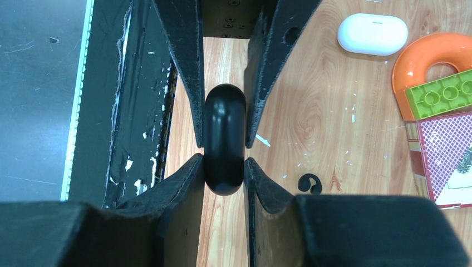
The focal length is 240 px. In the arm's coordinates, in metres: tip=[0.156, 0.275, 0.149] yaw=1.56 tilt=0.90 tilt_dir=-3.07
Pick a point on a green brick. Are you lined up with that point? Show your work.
Green brick: pixel (441, 95)
Where the gripper would land if lowered vertically: (224, 160)
Error right in the picture: about 0.192 m
Error up in the picture: about 0.053 m
Picture right, in the arm's axes = (cos(yaw), sin(yaw)) = (cos(1.56), sin(1.56)) = (0.011, 1.000)
Picture up, in the arm's axes = (-sin(yaw), cos(yaw)) = (-1.000, 0.011)
Move = error right * picture right + error up * picture up = 0.192 * (0.011, 1.000) + 0.053 * (-1.000, 0.011) = (-0.051, 0.193) m
New position = tip + move = (0.156, 0.275) + (-0.051, 0.193) = (0.105, 0.468) m
Length of the move = sqrt((-0.051)^2 + 0.193^2) = 0.200 m
Lined up (within 0.02 m)? 0.200 >= 0.02, so no
